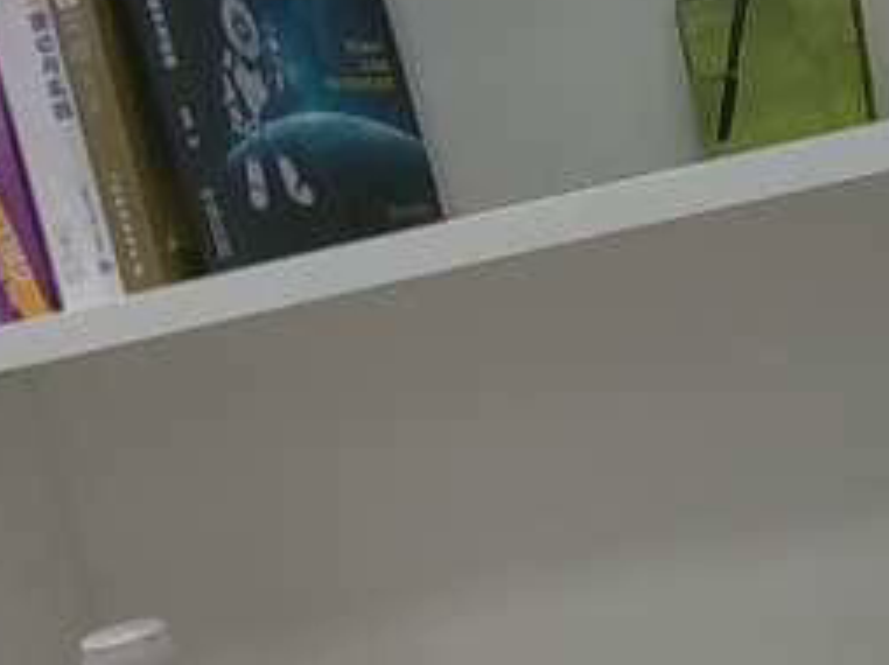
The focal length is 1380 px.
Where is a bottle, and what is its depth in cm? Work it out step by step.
Pixel: (775, 40)
Edge pixels: (685, 45), (860, 10)
Apparent size = √((860 - 685)² + (45 - 10)²) = 178 px
Physical size ≈ 8.5 cm
Distance from the camera = focal length × physical size / apparent size = 1380 × 8.5 / 178 = 65.9 cm
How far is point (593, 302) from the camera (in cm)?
74.8
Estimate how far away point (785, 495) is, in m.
0.759
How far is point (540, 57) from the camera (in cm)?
72.3
